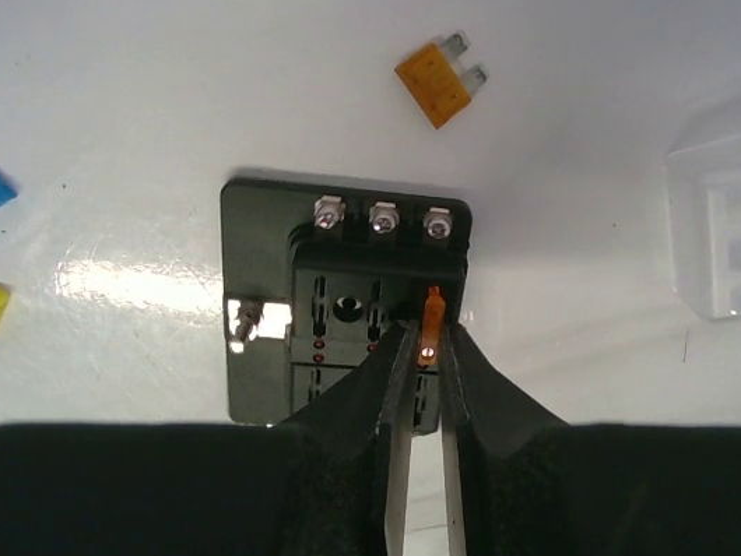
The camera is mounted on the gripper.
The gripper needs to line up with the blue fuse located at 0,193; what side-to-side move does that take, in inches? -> 4.4 in to the left.
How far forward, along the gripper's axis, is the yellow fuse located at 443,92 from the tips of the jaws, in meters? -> 0.045 m.
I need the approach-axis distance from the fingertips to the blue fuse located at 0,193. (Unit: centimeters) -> 2.8 cm.
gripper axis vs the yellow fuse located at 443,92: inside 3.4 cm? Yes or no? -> No.
